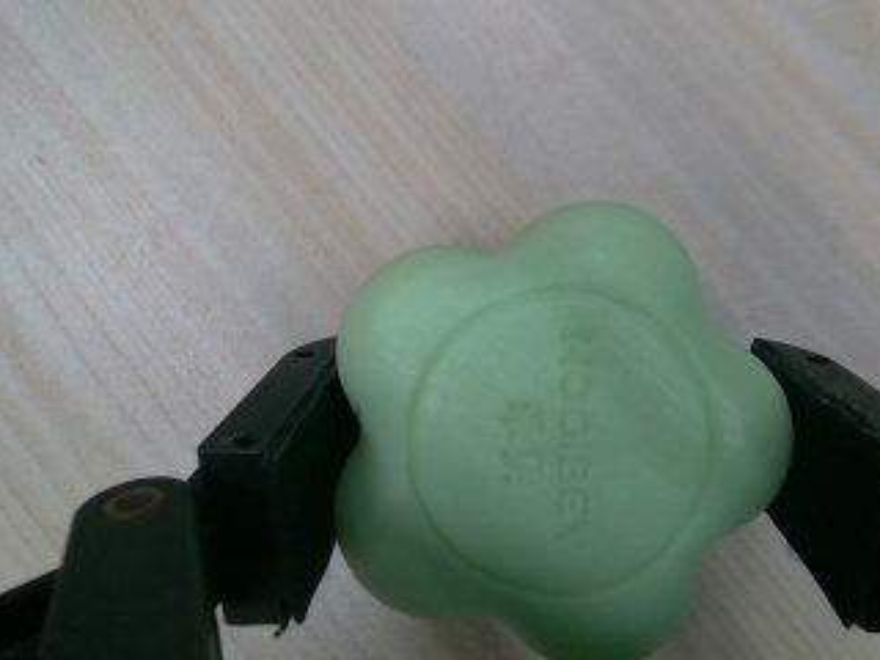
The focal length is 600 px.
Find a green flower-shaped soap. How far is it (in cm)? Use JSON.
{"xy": [576, 446], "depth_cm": 6.6}
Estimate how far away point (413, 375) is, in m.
0.068
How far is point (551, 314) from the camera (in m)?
0.066
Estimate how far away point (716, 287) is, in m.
0.119
